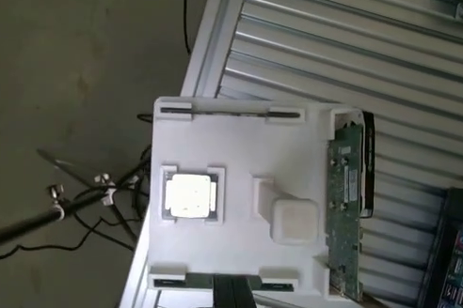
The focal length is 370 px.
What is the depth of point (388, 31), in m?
0.389
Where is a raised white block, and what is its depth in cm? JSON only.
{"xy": [291, 221], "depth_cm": 23.4}
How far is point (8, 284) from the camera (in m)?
1.257
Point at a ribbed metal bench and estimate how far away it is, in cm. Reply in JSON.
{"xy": [355, 31], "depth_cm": 38.9}
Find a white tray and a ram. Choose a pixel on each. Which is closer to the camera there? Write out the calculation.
White tray: pixel (232, 145), depth ≈ 37.8 cm
Ram: pixel (344, 212), depth ≈ 32.4 cm
Depths: 32.4 < 37.8
Answer: ram
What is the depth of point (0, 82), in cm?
128.3
